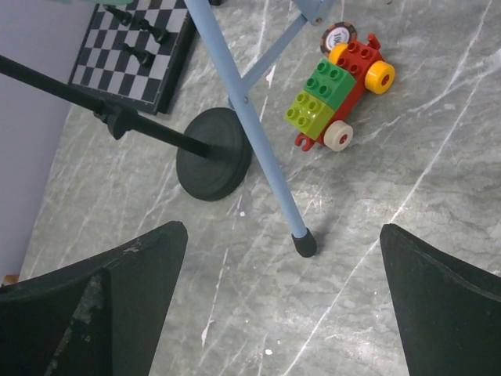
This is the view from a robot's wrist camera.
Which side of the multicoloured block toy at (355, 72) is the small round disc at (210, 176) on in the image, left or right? left
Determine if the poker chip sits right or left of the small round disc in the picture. right
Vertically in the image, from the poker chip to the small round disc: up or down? down
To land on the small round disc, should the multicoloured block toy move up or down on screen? down
